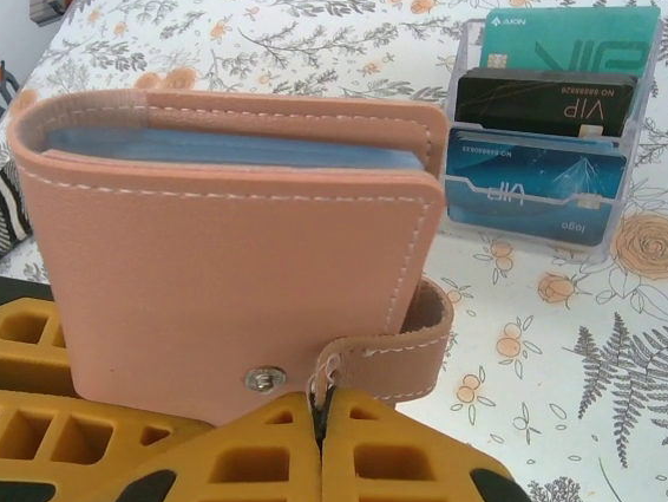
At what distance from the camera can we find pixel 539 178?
264 millimetres

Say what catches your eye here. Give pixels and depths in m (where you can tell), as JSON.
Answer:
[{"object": "card holder", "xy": [236, 251], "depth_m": 0.076}, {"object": "clear card stand", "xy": [554, 131]}, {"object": "floral tablecloth", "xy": [601, 357], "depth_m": 0.258}]

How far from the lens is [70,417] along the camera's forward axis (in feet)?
0.333

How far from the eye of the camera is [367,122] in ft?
0.291

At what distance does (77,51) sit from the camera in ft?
1.706

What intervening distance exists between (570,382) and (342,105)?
0.236 metres

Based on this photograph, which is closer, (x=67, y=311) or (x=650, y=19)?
(x=67, y=311)

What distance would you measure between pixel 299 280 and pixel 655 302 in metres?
0.256

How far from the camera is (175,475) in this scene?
0.202ft

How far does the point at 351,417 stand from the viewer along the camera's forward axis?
8.1 cm

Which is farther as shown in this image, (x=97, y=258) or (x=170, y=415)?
(x=170, y=415)

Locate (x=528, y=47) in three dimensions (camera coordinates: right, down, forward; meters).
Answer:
(0.112, -0.118, 0.271)

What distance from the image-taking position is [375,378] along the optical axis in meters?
0.096

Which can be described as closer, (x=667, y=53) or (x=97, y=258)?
(x=97, y=258)

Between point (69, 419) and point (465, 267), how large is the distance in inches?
9.62

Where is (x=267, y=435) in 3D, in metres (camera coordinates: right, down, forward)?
(-0.011, 0.029, 0.073)

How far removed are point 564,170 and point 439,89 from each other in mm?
130

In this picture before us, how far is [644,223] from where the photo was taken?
0.274 metres
